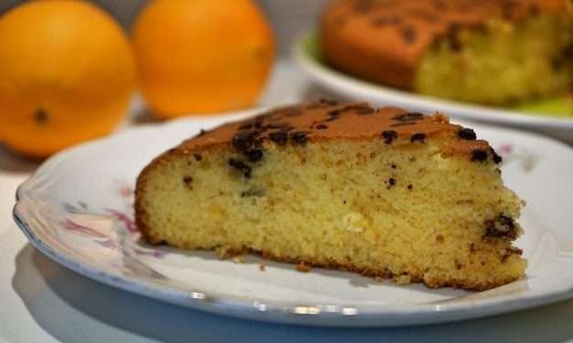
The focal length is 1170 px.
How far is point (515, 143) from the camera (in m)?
0.413
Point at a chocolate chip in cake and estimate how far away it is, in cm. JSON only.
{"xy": [501, 227], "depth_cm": 33.2}
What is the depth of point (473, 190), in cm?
33.3
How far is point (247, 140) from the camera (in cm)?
35.2
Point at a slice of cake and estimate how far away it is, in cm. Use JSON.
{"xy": [341, 194], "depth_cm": 34.8}
